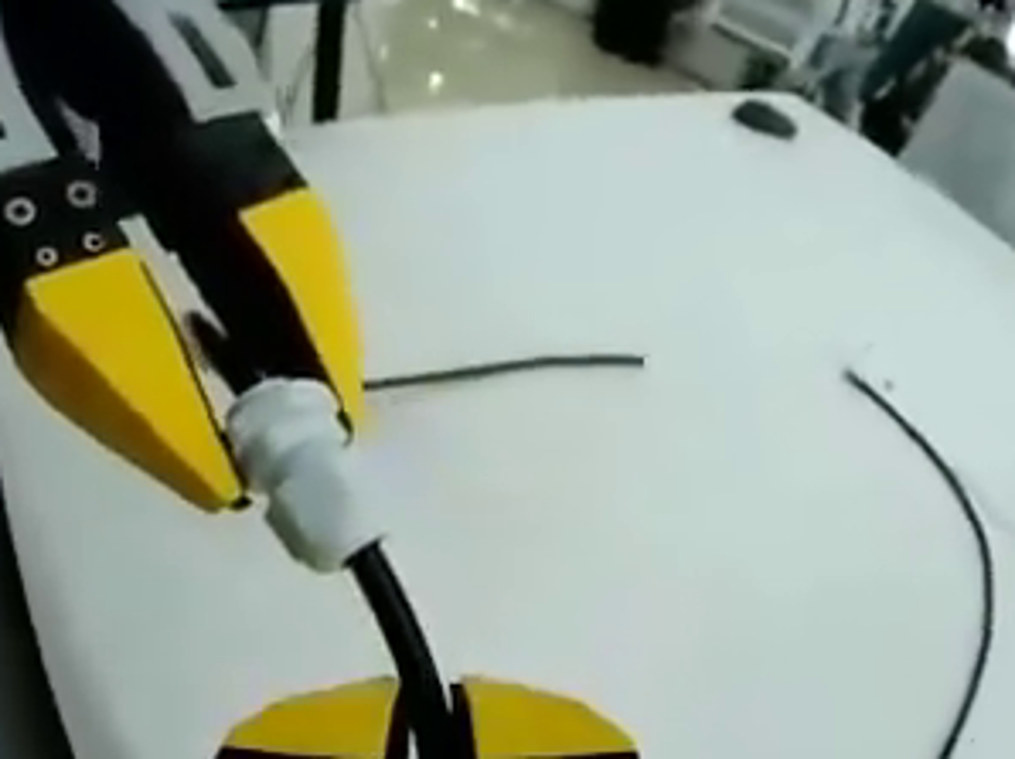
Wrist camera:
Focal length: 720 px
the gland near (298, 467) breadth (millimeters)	18
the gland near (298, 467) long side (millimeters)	34
